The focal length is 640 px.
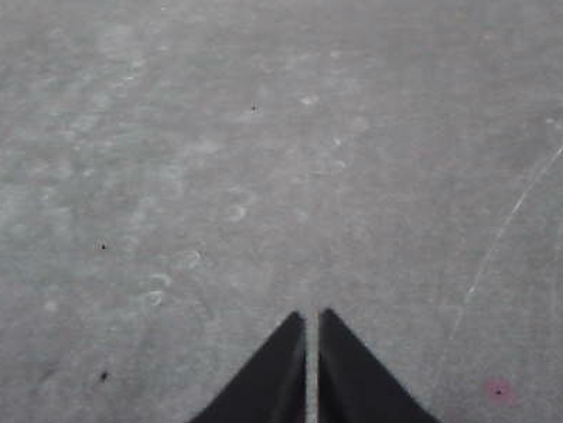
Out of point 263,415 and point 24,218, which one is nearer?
point 263,415

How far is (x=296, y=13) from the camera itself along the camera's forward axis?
2.001ft

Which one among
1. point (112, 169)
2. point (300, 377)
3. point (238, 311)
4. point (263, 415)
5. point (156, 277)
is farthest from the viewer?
point (112, 169)

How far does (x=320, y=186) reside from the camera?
14.60 inches

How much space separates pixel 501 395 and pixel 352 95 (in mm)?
267

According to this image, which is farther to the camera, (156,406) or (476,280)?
(476,280)

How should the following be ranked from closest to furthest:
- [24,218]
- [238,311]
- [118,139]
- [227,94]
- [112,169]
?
[238,311] < [24,218] < [112,169] < [118,139] < [227,94]

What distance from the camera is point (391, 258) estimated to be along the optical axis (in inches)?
12.39

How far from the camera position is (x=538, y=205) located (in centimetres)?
33.9

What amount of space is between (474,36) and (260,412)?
20.02 inches

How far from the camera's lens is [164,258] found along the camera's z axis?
1.082ft

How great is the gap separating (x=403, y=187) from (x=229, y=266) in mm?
113

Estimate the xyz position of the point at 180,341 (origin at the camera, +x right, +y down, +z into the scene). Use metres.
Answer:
(-0.044, 0.056, 0.282)

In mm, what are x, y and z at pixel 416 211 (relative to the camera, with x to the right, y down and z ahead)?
(74, 0, 344)

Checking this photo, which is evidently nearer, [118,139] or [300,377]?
[300,377]

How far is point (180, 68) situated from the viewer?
1.724 ft

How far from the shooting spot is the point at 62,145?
435mm

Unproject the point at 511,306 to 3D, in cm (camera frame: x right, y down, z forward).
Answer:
(10.2, 4.2, 28.3)

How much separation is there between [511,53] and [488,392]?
1.105 feet

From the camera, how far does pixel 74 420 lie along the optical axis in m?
0.25

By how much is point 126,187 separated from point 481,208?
20.7 centimetres

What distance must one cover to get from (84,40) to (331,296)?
0.41 metres

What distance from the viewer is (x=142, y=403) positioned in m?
0.26
